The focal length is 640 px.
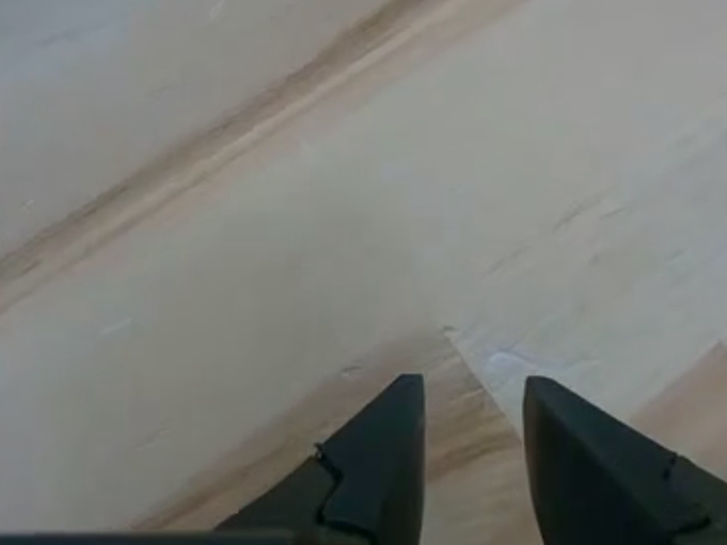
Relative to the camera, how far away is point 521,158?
134 mm

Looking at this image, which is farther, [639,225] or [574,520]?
[639,225]

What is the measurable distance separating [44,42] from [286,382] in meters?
0.085

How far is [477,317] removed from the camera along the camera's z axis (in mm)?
128

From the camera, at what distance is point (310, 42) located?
0.137 m

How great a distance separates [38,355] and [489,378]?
0.283 ft

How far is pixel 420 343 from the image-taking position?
127 millimetres

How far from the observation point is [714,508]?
5.9 cm

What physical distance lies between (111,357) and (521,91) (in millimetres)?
100

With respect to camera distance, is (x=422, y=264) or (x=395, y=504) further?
(x=422, y=264)

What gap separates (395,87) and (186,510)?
9.4 cm

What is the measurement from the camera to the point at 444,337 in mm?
127

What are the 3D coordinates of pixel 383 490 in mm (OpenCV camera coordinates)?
(2, 22, 65)

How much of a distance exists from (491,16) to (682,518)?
0.115 metres

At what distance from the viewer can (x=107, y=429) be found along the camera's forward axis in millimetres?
122

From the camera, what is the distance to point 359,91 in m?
0.136

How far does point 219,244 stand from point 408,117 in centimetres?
4.7

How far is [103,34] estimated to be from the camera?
13.6 cm

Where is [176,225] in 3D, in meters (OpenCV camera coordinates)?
(-0.036, -0.009, 0.129)

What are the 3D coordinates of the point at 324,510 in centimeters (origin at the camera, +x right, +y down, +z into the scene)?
(-0.4, 2.3, 6.2)

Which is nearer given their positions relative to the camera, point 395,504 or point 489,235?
point 395,504
